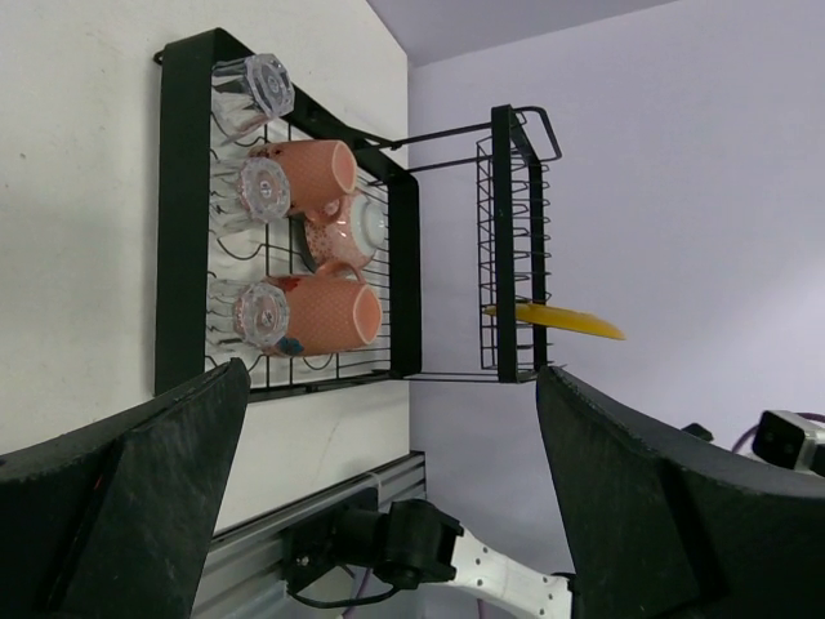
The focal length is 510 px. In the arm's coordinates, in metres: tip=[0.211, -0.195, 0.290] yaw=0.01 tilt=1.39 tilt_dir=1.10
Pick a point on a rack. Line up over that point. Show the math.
Rack: pixel (181, 219)
Spot straight below the gripper: left of the image
Offset right in the image ≈ 0.121 m
Offset up in the image ≈ 0.121 m
Image right, in the arm's axes = (cos(yaw), sin(yaw)) = (cos(0.01), sin(0.01)) = (1.000, 0.010)
Image up, in the arm's axes = (-sin(yaw), cos(yaw)) = (-0.010, 1.000)
Move = offset right · image right + offset up · image up = 0.121 · (1.000, 0.010) + 0.121 · (-0.010, 1.000) = (0.120, 0.122) m
Target = tip + move = (0.211, -0.195) + (0.120, 0.122) = (0.331, -0.073) m
Distance to move = √(0.120² + 0.122²) = 0.171 m
Lined up before the move (within 0.02 m)? 0.171 ≥ 0.02, so no
